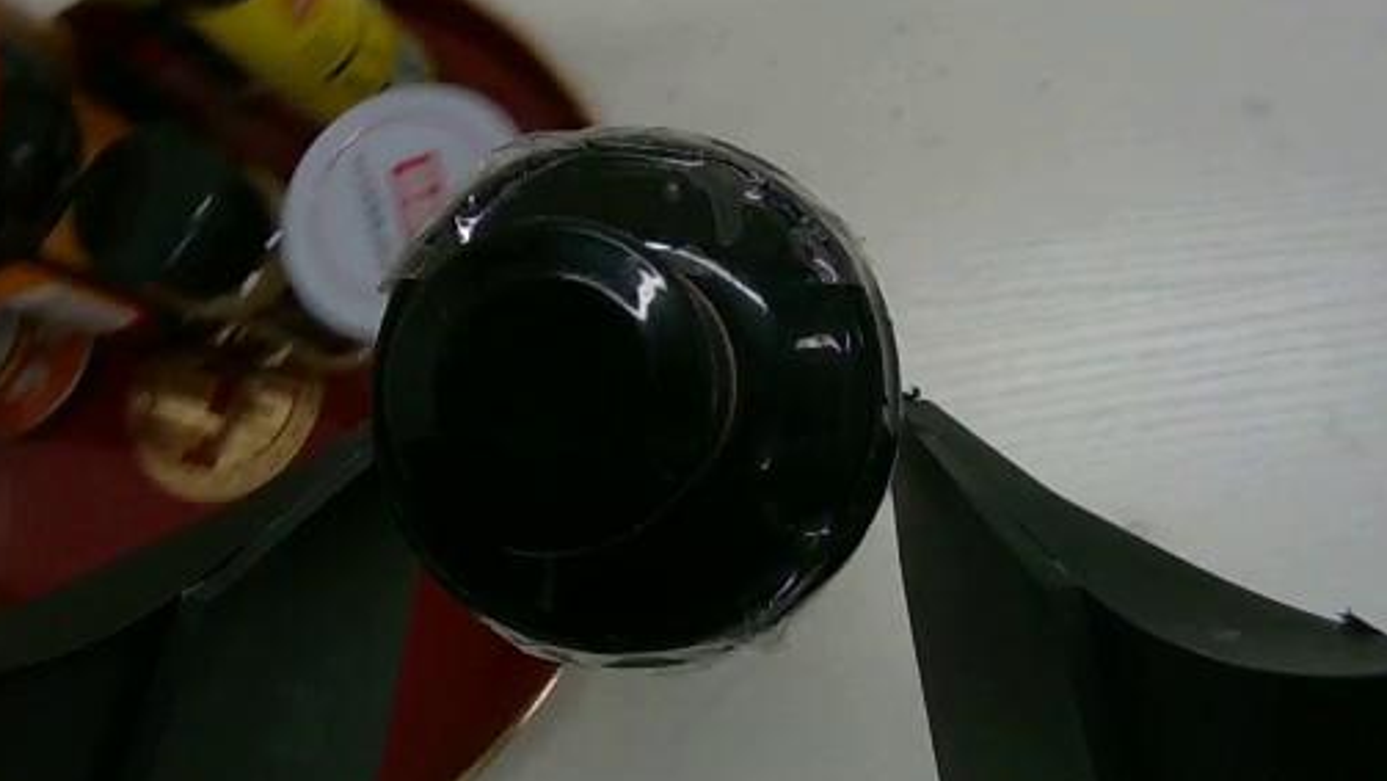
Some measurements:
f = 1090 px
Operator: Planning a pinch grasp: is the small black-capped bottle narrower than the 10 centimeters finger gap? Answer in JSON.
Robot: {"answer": true}
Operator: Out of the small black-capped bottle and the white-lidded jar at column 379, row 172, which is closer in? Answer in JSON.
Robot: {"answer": "small black-capped bottle"}
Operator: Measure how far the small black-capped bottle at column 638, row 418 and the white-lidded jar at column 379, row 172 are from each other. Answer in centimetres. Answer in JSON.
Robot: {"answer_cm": 17.6}
